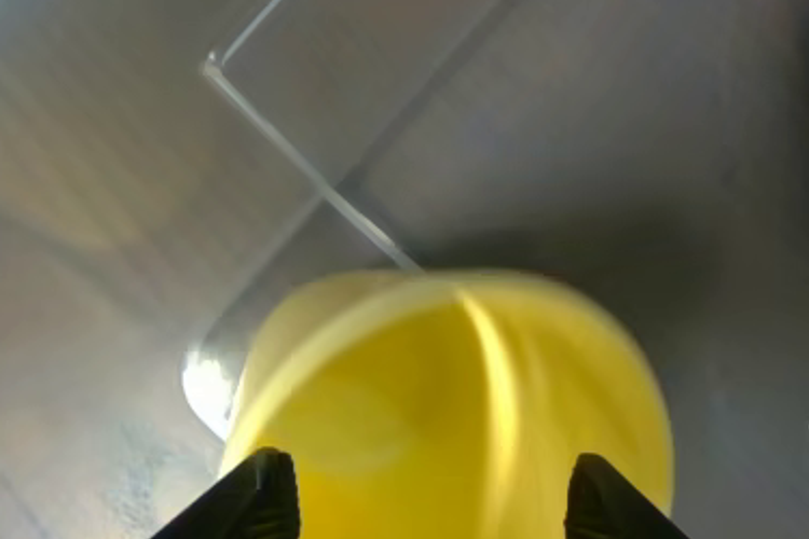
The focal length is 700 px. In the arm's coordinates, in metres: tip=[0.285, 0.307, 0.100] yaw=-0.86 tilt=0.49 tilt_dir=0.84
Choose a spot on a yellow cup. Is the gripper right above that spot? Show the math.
Yellow cup: pixel (436, 384)
Spot straight below the gripper: (448, 403)
Gap right in the image ≈ -0.003 m
Gap up in the image ≈ 0.005 m
Image right, in the arm's axes = (cos(yaw), sin(yaw)) = (cos(-0.86), sin(-0.86)) = (0.652, -0.758)
Image up, in the arm's axes = (-sin(yaw), cos(yaw)) = (0.758, 0.652)
Move = gap right × image right + gap up × image up = -0.003 × (0.652, -0.758) + 0.005 × (0.758, 0.652) = (0.002, 0.006) m
New position = tip + move = (0.285, 0.307) + (0.002, 0.006) = (0.287, 0.313) m
Length of the move = √(0.002² + 0.006²) = 0.006 m
Lined up (within 0.02 m)? 0.006 < 0.02, so yes
